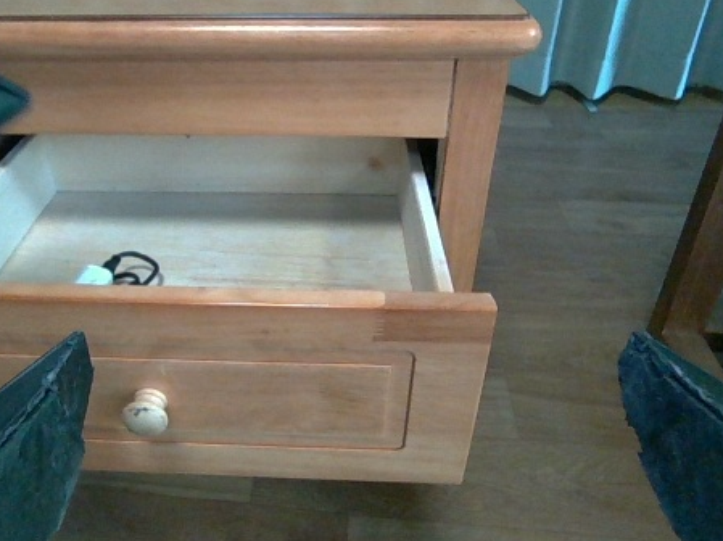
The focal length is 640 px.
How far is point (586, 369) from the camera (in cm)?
80.6
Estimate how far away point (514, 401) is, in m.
0.77
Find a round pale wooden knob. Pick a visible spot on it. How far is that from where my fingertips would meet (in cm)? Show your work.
Where the fingertips would meet: pixel (341, 348), depth ≈ 10.0 cm
Round pale wooden knob: pixel (147, 412), depth ≈ 34.3 cm
Ahead = object depth - fingertip depth = 34.3 - 10.0 = 24.3 cm
Right of the fingertips ≈ -8.5 cm
Down from the fingertips ≈ 8.9 cm
Straight-line distance = √(ahead² + right² + down²) = √(24.3² + (-8.5)² + 8.9²) = 27.2 cm
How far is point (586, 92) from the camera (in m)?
1.49
